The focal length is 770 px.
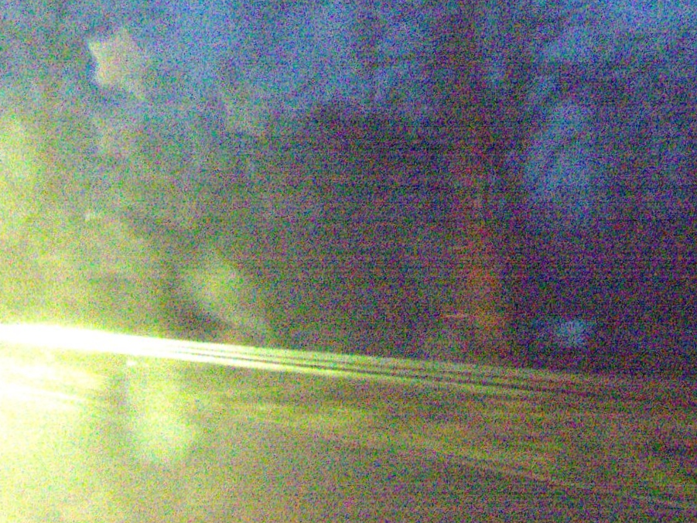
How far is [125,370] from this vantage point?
47.9 feet

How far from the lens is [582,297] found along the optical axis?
5047 cm

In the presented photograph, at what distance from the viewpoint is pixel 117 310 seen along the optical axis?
72.4 m

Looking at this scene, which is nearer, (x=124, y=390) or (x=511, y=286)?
(x=124, y=390)

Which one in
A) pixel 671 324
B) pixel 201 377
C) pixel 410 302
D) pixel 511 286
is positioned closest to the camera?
pixel 201 377

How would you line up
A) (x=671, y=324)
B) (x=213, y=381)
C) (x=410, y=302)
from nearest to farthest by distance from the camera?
(x=213, y=381) < (x=671, y=324) < (x=410, y=302)

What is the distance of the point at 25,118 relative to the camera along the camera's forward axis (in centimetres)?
3393

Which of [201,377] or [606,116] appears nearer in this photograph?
[606,116]

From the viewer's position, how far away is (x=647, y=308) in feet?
131

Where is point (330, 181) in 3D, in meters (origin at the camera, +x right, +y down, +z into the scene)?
(-0.33, -1.76, 17.88)

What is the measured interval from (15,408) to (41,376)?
4.69 metres

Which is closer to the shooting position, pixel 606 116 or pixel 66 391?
pixel 606 116

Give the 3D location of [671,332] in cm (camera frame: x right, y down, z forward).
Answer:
(2219, 472, 5031)

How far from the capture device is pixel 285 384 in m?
12.1

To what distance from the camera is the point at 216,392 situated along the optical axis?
11216 mm

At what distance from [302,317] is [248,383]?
134ft

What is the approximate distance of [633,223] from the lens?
4083 cm

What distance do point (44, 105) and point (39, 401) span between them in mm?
22253

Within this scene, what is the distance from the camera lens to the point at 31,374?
1557 cm

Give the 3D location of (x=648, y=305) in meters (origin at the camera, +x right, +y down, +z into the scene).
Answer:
(16.36, 2.38, 40.12)

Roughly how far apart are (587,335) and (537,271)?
825 cm

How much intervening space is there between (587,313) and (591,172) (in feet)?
30.6

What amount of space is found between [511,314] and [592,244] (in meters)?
9.93
